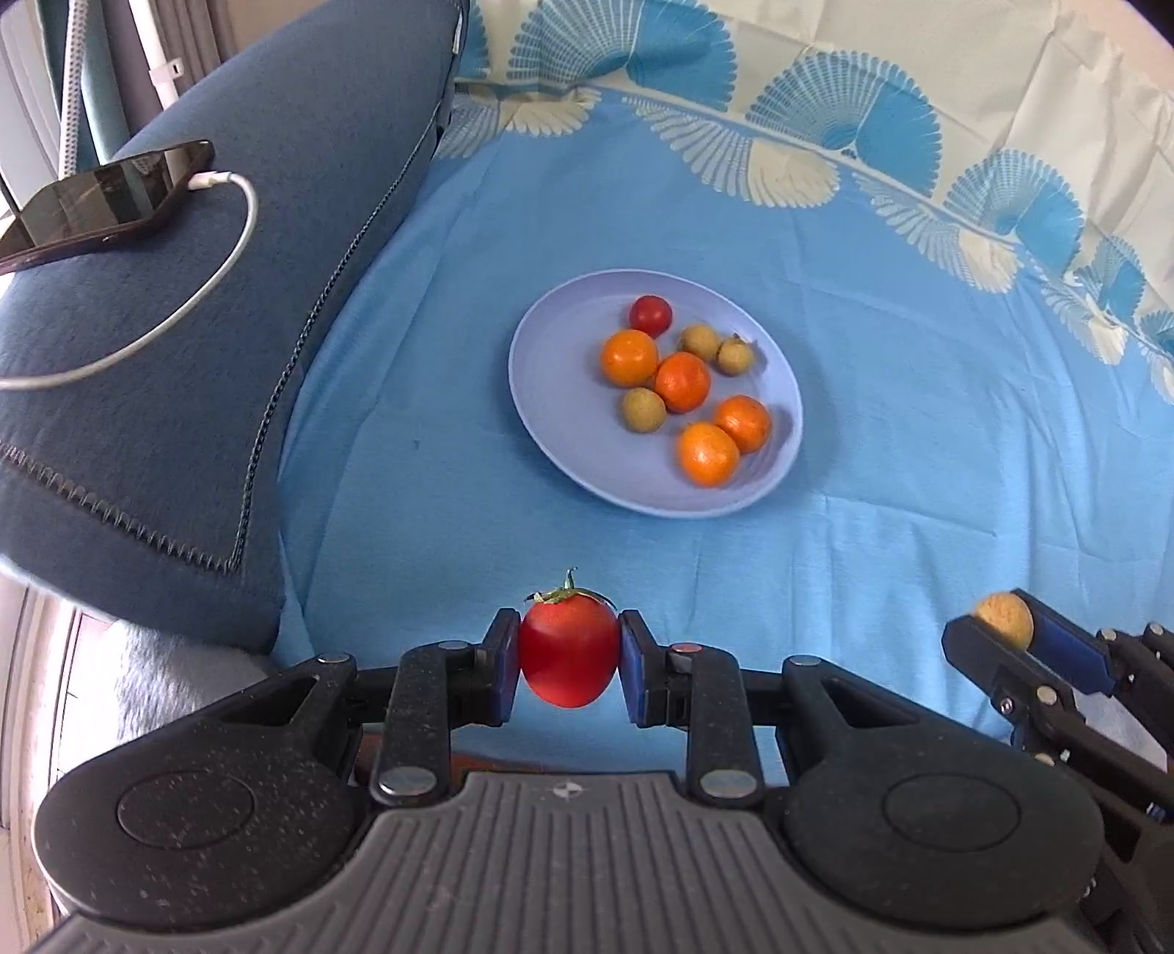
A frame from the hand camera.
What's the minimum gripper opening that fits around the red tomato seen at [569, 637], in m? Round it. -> About 0.03m.
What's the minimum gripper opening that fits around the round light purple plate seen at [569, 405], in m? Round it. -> About 0.19m.
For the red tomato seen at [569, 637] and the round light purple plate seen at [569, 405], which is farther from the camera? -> The round light purple plate.
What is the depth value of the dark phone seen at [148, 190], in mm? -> About 177mm.
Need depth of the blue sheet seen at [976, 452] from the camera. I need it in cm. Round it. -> About 37cm.
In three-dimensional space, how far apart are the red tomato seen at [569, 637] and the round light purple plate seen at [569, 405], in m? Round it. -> About 0.22m.
